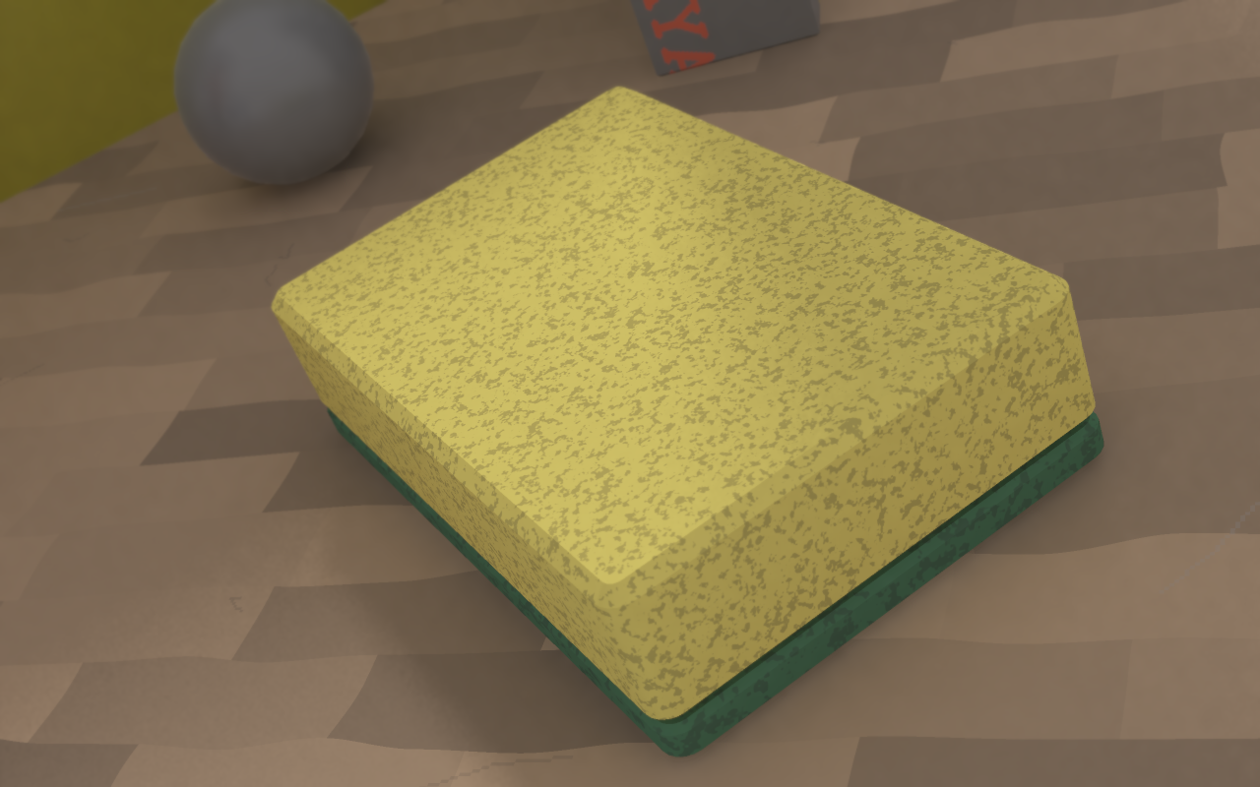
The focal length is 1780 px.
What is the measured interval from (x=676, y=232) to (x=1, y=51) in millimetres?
237

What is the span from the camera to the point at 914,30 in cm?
35.9

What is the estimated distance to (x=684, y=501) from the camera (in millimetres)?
216

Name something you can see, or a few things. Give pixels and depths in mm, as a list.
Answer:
- sponge [693,398]: 232 mm

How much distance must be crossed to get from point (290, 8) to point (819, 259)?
0.560ft

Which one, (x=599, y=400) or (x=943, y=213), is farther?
(x=943, y=213)

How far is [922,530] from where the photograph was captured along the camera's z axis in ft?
0.750

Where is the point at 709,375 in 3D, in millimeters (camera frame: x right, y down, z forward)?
(10, -2, 235)

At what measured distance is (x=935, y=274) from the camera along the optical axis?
236mm

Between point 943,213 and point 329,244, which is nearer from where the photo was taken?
point 943,213

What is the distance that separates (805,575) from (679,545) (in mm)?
20

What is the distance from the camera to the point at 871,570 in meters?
0.226

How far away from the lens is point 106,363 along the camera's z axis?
35.9cm

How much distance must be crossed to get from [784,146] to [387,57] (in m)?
0.139

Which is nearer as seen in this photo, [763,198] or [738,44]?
[763,198]

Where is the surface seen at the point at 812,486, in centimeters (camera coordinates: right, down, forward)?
(2.2, 1.1, 21.6)

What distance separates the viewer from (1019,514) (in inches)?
9.39

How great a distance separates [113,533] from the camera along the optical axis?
30.8 centimetres
